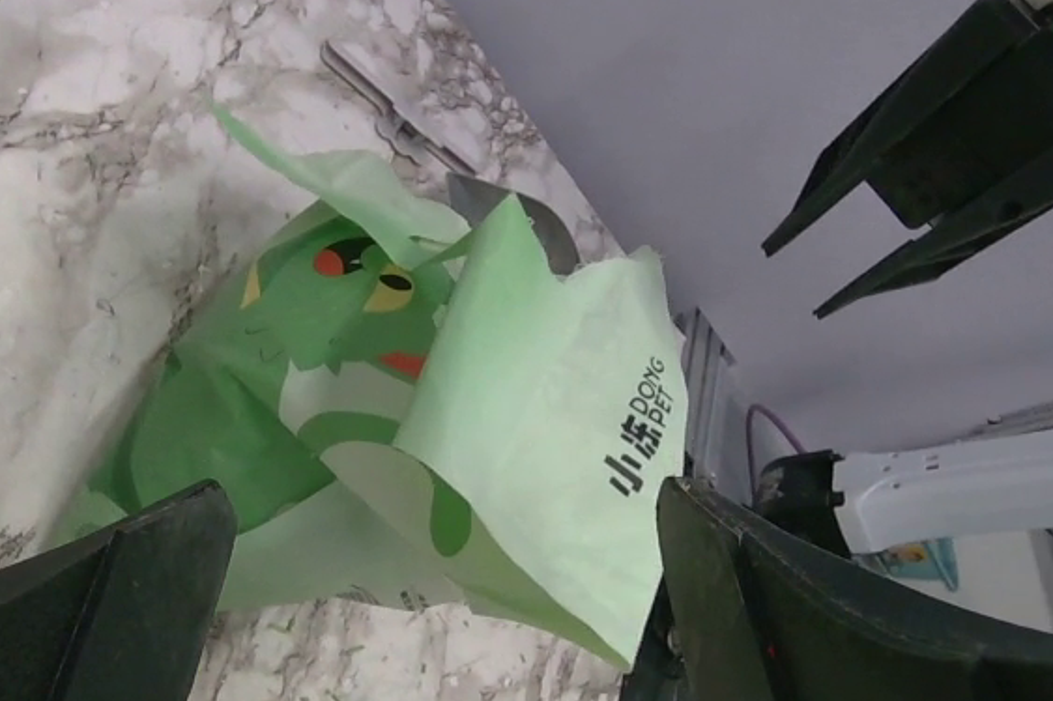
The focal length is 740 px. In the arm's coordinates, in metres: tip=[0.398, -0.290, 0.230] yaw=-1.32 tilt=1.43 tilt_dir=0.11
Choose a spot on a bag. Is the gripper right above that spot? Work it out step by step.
Bag: pixel (509, 376)
Where the gripper would land: (73, 640)
Gap right in the image ≈ 0.036 m
Gap up in the image ≈ 0.049 m
Image right, in the arm's axes = (cos(yaw), sin(yaw)) = (cos(-1.32), sin(-1.32)) = (0.248, -0.969)
Image up, in the arm's axes = (-sin(yaw), cos(yaw)) = (0.969, 0.248)
Move = gap right * image right + gap up * image up = 0.036 * (0.248, -0.969) + 0.049 * (0.969, 0.248) = (0.056, -0.023) m
Goal = tip + move = (0.398, -0.290) + (0.056, -0.023) = (0.454, -0.313) m
Distance to move = sqrt(0.056^2 + (-0.023)^2) = 0.061 m
Lined up (within 0.02 m)? 0.061 >= 0.02, so no
